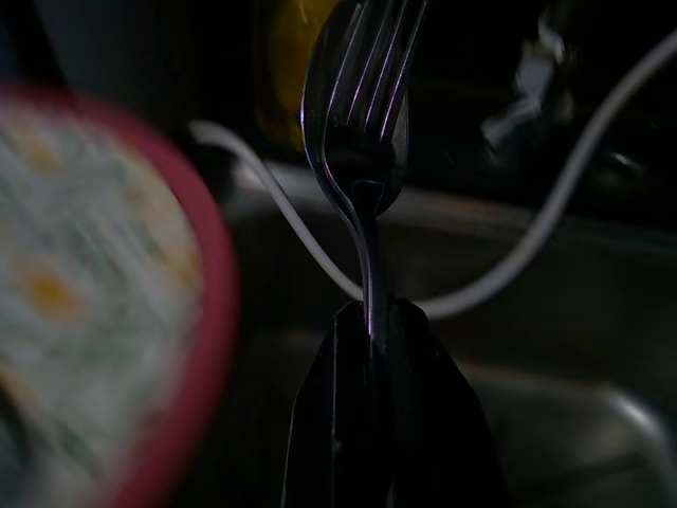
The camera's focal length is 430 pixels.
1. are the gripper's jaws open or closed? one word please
closed
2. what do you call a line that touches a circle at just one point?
it's called a tangent.
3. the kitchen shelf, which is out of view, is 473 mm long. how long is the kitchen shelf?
the kitchen shelf is 473 mm long.
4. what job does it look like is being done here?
moving cutlery at the sink
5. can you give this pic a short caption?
gripper holding cutlery over a dim sink
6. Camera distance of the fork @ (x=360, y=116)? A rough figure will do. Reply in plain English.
Approximately 13 cm.
